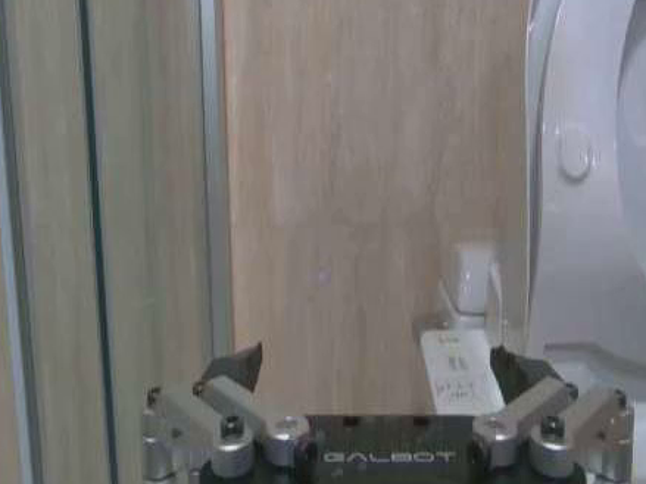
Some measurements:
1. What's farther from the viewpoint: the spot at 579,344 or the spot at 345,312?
the spot at 345,312
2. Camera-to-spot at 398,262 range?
77 cm
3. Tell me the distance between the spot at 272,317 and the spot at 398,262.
21 cm
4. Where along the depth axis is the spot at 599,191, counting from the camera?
38 cm
